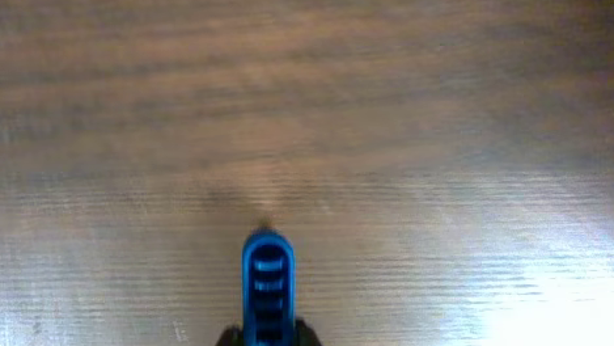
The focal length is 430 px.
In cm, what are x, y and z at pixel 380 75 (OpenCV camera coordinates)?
(1.6, -2.1, 9.6)

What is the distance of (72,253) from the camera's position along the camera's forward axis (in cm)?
9.5

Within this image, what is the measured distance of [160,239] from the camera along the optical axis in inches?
3.81

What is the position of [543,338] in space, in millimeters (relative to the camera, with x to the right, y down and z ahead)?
(60, 42, 109)

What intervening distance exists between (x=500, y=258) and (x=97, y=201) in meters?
0.097

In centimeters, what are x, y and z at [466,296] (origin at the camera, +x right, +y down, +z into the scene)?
(3.9, 3.0, 10.6)

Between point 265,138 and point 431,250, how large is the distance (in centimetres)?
4.8

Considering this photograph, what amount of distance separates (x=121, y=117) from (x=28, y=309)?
53 mm

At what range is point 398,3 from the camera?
94 millimetres

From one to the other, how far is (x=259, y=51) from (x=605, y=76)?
0.077 m

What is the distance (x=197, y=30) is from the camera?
0.299 feet

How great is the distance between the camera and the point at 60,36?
0.290 ft

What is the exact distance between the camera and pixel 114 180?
3.69 inches

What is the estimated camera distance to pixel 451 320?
0.106 m

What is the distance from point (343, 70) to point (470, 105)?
30 mm

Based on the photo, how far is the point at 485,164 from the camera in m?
0.101

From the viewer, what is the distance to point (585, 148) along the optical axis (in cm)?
10.3

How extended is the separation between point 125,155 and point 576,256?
0.110 meters
